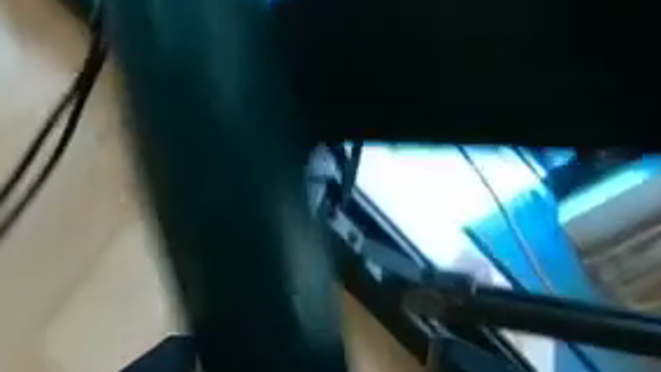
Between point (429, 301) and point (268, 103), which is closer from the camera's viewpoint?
point (268, 103)

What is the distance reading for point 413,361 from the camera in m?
0.505

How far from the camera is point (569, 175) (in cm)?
348.9

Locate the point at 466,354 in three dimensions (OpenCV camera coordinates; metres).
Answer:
(0.017, 0.022, 0.099)

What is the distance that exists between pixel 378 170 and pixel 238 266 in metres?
0.515

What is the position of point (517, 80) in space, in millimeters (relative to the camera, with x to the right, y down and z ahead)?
(22, -12, 93)

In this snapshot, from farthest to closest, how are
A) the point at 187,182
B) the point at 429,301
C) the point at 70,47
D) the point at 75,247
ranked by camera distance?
the point at 429,301
the point at 70,47
the point at 75,247
the point at 187,182

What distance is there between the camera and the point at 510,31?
0.302 feet

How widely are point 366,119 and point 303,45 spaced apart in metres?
0.012

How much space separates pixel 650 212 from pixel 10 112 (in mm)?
3368

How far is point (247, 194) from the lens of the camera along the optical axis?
0.251 feet

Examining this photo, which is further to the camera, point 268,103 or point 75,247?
point 75,247

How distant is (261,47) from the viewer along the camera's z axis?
0.083m

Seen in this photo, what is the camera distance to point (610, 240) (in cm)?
346.3

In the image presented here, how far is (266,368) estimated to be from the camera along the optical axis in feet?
0.264

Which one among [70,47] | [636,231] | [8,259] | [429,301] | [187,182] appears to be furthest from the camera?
[636,231]

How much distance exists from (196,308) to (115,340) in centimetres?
27.2

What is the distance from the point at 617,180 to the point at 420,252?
10.103ft

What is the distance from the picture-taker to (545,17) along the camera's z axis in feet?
0.300

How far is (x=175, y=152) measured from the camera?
75 millimetres

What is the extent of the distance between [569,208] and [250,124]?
3586 millimetres

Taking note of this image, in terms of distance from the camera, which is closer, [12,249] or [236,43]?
[236,43]

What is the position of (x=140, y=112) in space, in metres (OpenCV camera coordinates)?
(-0.019, -0.007, 0.076)
